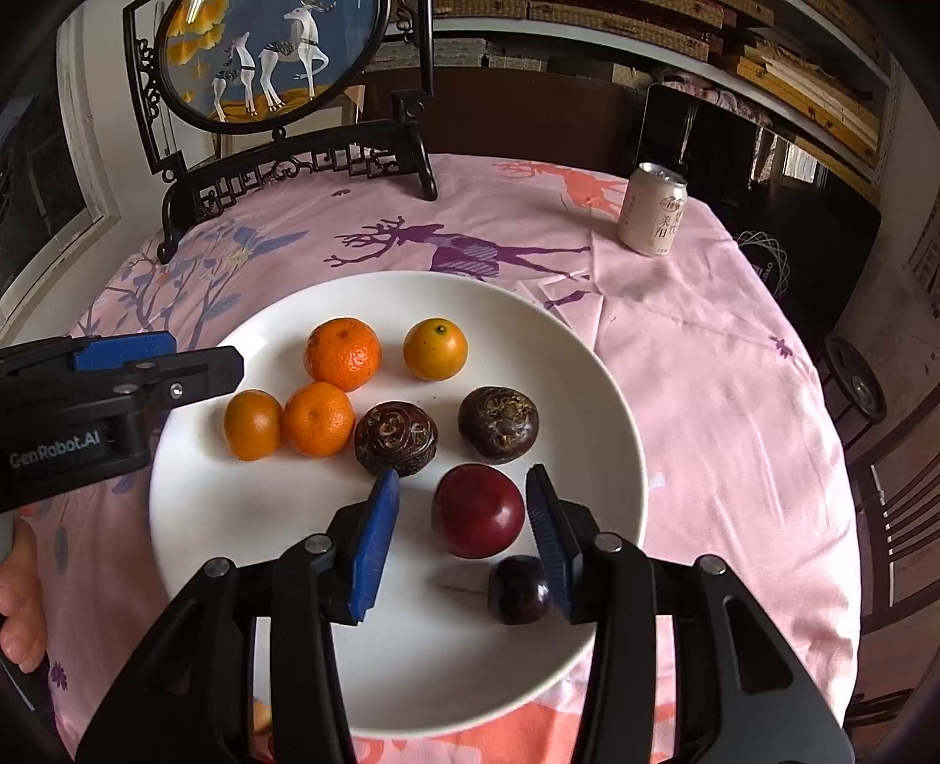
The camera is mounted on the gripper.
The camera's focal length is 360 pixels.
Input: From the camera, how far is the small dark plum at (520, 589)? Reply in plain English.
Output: Seen from the camera, the small dark plum at (520, 589) lies at a depth of 12.1 centimetres.
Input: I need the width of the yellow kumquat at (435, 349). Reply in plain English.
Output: Side to side, the width of the yellow kumquat at (435, 349) is about 3.6 centimetres.
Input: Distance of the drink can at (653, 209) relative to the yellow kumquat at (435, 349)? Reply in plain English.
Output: The vector from the yellow kumquat at (435, 349) to the drink can at (653, 209) has a length of 26.8 centimetres.
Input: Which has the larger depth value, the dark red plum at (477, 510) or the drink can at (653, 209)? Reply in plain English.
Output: In this photo, of the dark red plum at (477, 510) and the drink can at (653, 209), the more distant one is the drink can.
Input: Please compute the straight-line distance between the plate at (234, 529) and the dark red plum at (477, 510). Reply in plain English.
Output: The actual distance between the plate at (234, 529) and the dark red plum at (477, 510) is close to 13.1 centimetres.
